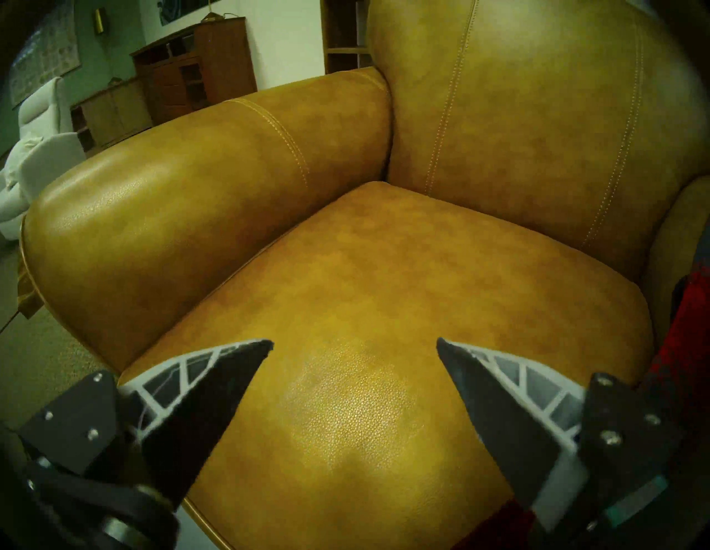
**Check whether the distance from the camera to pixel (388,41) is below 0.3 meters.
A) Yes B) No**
B)

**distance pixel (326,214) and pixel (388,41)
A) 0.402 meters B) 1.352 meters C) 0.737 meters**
A)

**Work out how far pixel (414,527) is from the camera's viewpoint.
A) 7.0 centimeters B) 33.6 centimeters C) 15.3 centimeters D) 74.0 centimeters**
C)

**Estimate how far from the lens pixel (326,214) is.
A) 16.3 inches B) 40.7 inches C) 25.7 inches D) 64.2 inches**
A)

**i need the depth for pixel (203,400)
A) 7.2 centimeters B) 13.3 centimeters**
A)

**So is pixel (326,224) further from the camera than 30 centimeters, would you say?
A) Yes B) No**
A)

